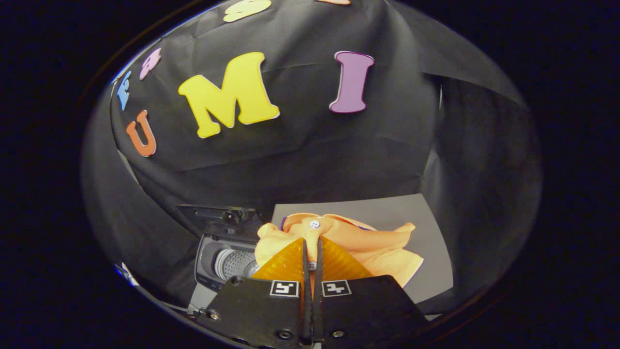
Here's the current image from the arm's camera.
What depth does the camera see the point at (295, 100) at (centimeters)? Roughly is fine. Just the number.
45

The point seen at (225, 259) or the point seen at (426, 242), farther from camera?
point seen at (225, 259)

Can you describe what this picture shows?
A wide-angle gripper view shows colourful letters on a black backdrop, with fabric on a grey surface and a dark device below.

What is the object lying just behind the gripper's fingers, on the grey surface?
A piece of orange cloth

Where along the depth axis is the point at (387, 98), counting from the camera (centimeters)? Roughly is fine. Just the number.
44

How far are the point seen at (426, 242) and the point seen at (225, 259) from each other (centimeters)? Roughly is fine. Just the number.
68

